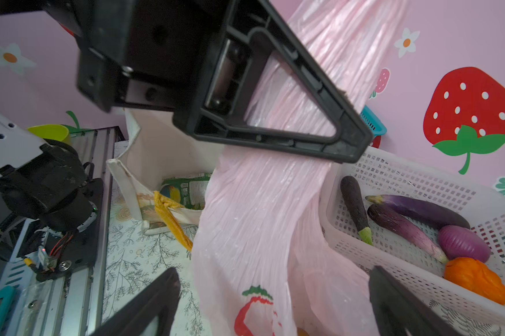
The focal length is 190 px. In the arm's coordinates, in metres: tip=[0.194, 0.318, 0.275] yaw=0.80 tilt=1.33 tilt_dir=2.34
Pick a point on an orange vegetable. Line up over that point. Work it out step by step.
Orange vegetable: pixel (466, 271)
Going straight down, the gripper lands at: (267, 294)
Gap right in the image ~ 0.349 m
Gap up in the image ~ 0.097 m
Image right, in the arm's axes = (cos(yaw), sin(yaw)) = (cos(0.80), sin(0.80)) = (0.697, 0.717)
Image up, in the arm's axes = (-sin(yaw), cos(yaw)) = (-0.717, 0.697)
Move = gap right * image right + gap up * image up = 0.349 * (0.697, 0.717) + 0.097 * (-0.717, 0.697) = (0.174, 0.318) m
Target = tip + move = (0.194, 0.318) + (0.174, 0.318) = (0.368, 0.636) m
Length of the move = sqrt(0.174**2 + 0.318**2) = 0.362 m
Lined up before moving (within 0.02 m)? 0.362 >= 0.02, so no
